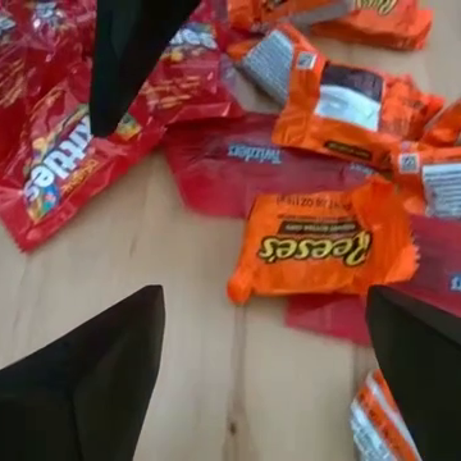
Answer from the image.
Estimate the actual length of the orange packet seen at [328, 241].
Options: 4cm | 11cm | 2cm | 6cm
6cm
